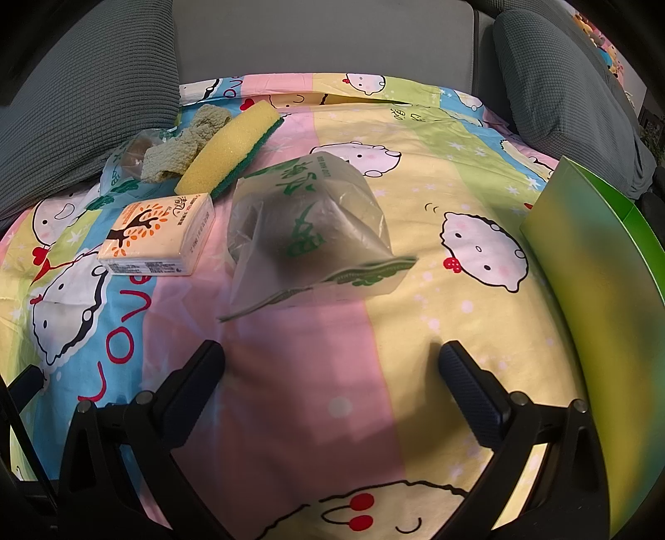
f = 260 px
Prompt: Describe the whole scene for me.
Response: A colorful sheet printed with white cartoon characters covers a grey sofa-like seat with grey cushions behind it. On the sheet are a yellow and green sponge, a small box with a tree design, a translucent bag with green print and a greyish-green rough-textured item in clear plastic. Two black gripper fingers reach in from the bottom, and part of a green and yellow box shows at the right.

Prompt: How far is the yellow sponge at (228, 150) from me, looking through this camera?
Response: It's roughly 0.128 metres from the lens.

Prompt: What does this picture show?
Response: It shows a black gripper over a cartoon-printed sheet with a sponge, a small box and a translucent plastic bag lying on it.

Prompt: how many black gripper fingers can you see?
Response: There are two black gripper fingers.

